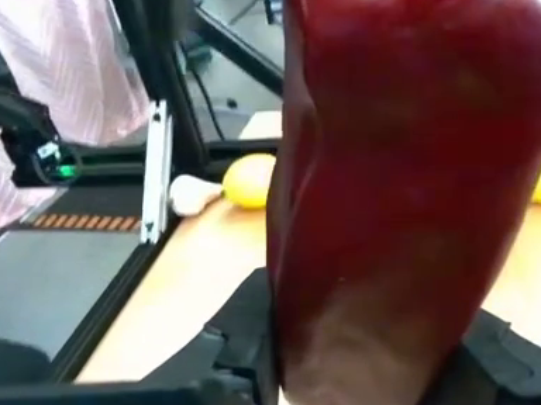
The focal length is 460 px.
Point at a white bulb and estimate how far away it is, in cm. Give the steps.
Location: (195, 193)
Endpoints: (169, 191), (209, 203)
Size in the image = √((209 − 169)² + (203 − 191)²) = 42 px
True size ≈ 4.5 cm
Distance = focal length × true size / size in the image = 460 × 4.5 / 42 = 49.3 cm
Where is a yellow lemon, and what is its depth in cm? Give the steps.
Location: (248, 175)
Endpoints: (241, 207), (252, 153)
Size in the image = √((252 − 241)² + (207 − 153)²) = 55 px
True size ≈ 5.9 cm
Distance = focal length × true size / size in the image = 460 × 5.9 / 55 = 49.3 cm
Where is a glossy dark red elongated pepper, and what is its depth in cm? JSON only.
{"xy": [438, 48], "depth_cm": 5.0}
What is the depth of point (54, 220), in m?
0.548
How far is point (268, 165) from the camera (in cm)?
48.2
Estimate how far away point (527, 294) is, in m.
0.335
